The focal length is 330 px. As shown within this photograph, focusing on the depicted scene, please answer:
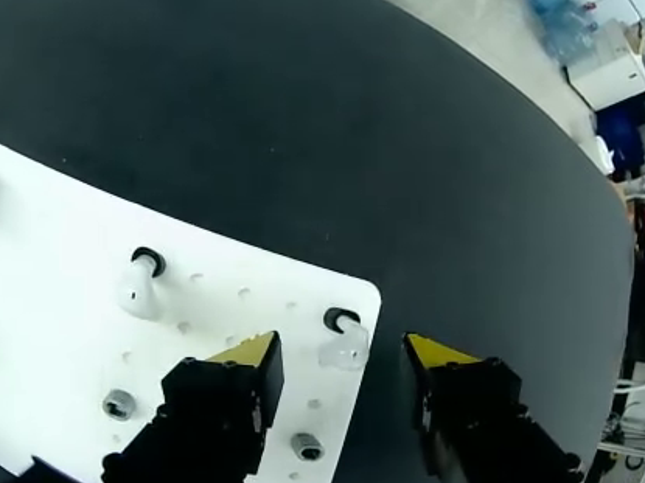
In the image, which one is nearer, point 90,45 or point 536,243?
point 90,45

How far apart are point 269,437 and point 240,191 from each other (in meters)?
0.109

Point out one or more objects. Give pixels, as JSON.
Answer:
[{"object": "small white earbud", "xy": [348, 348]}]

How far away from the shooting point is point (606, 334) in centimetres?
24.4

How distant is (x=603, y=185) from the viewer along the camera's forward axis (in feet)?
0.879

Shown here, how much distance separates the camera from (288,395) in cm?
12.9

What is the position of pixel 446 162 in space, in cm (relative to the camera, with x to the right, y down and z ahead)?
(7.4, -4.6, 18.0)

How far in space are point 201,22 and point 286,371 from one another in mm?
178

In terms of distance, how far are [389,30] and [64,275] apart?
226 mm

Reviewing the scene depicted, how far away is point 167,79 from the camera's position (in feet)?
0.429

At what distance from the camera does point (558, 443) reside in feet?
0.671

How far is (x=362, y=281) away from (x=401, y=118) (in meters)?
0.095

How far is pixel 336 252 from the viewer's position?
151 mm

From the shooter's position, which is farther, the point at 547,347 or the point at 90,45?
the point at 547,347

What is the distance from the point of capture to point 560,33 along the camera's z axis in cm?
151.0

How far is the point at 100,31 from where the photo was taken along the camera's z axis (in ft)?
0.387

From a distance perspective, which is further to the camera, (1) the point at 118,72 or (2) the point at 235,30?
(2) the point at 235,30

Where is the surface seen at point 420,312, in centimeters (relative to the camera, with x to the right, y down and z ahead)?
(5.0, 3.8, 16.3)
